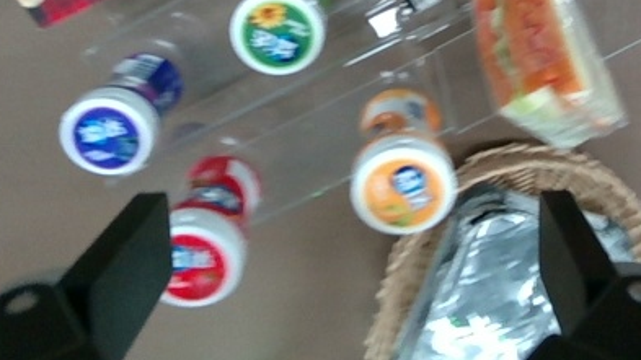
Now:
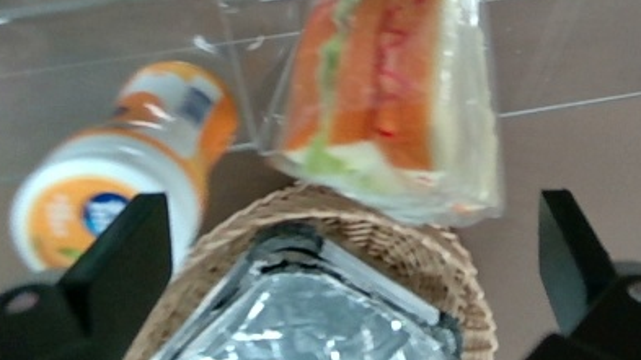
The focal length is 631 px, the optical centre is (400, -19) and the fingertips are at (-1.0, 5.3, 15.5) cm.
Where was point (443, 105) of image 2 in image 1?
[576, 56]
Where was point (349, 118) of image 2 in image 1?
[530, 78]
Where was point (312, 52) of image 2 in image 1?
[490, 53]
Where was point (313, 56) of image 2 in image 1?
[492, 54]
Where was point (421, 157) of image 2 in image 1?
[576, 85]
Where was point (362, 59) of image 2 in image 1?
[521, 46]
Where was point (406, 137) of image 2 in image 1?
[564, 77]
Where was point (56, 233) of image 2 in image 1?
[381, 199]
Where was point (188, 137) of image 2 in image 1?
[425, 127]
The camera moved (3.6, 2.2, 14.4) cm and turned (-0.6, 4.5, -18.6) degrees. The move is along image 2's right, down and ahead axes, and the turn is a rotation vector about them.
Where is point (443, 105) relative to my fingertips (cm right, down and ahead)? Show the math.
Match in image 1: (576, 56)
Lens distortion: small
With the camera's turn undone = (576, 56) rotated by (0.6, -4.5, 18.6) degrees = (493, 92)
Parallax in x = 493 − 443 = 50 px
Pixels from centre = 493 − 400 = 93 px
Depth = (focal length × move right − pixels from centre × move ahead) / parallax = (631 × 3.6 − 93 × 14.4) / 50 = (2271.6 − 1339.2) / 50 = 932.4 / 50 = 18.6 cm
Right of the camera = (x − centre x) × depth / focal length = (443 − 400) × 18.6 / 631 = 1.3 cm
Down from the camera = (y − centre y) × depth / focal length = (105 − (-19)) × 18.6 / 631 = 3.7 cm
From the fingertips = (right, down, depth) − fingertips = (1.3, 3.7, 18.6) − (-1.0, 5.3, 15.5) = (2.3, -1.6, 3.1) cm
Would the fingertips close on that exact spot? no
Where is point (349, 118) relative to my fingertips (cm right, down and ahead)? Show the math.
Match in image 1: (530, 78)
Lens distortion: small
With the camera's turn undone = (530, 78) rotated by (0.6, -4.5, 18.6) degrees = (444, 98)
Parallax in x = 444 − 349 = 95 px
Pixels from centre = 444 − 400 = 44 px
Depth = (focal length × move right − pixels from centre × move ahead) / parallax = (631 × 3.6 − 44 × 14.4) / 95 = (2271.6 − 633.6) / 95 = 1638 / 95 = 17.2 cm
Right of the camera = (x − centre x) × depth / focal length = (349 − 400) × 17.2 / 631 = -1.4 cm
Down from the camera = (y − centre y) × depth / focal length = (118 − (-19)) × 17.2 / 631 = 3.7 cm
From the fingertips = (right, down, depth) − fingertips = (-1.4, 3.7, 17.2) − (-1.0, 5.3, 15.5) = (-0.4, -1.6, 1.7) cm
Would the fingertips close on that exact spot? no
